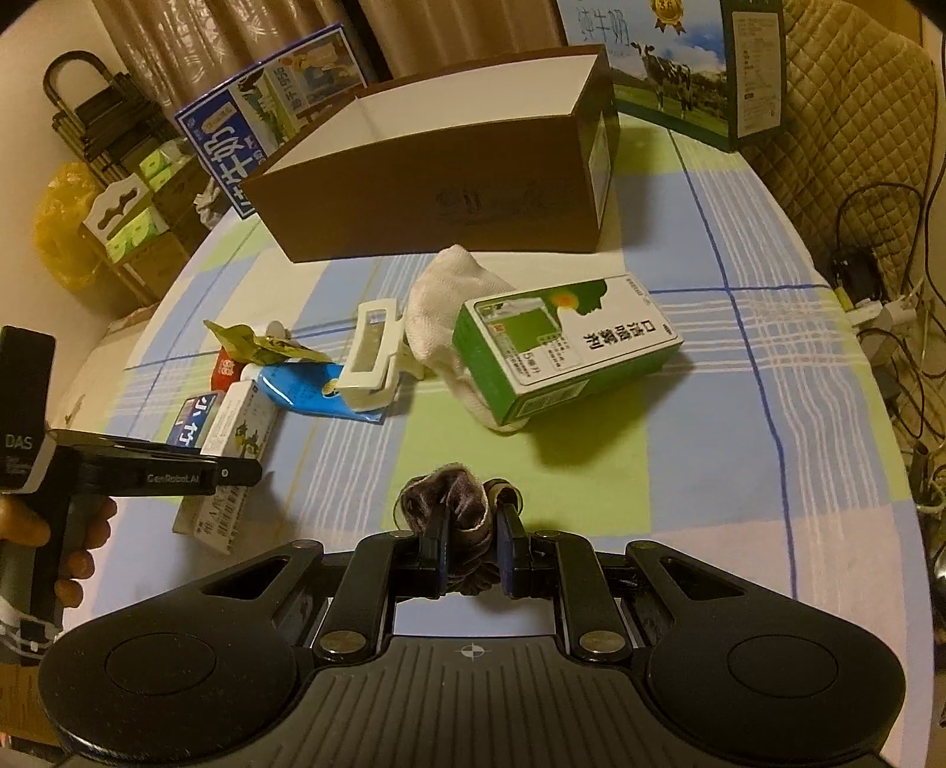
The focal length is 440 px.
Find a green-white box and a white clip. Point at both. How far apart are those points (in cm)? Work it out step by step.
Green-white box: at (533, 350), depth: about 20.1 cm
White clip: at (379, 355), depth: about 28.8 cm
Offset in the image plane: about 9.0 cm
Depth offset = 28.8 - 20.1 = 8.7 cm
Total distance = sqrt(offset in the image plane^2 + depth offset^2) = sqrt(9.0^2 + 8.7^2) = 12.5 cm
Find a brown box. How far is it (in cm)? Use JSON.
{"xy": [497, 153], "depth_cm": 27.3}
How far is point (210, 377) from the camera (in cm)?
39.7
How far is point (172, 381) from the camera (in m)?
0.420
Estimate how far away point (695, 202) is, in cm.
33.2
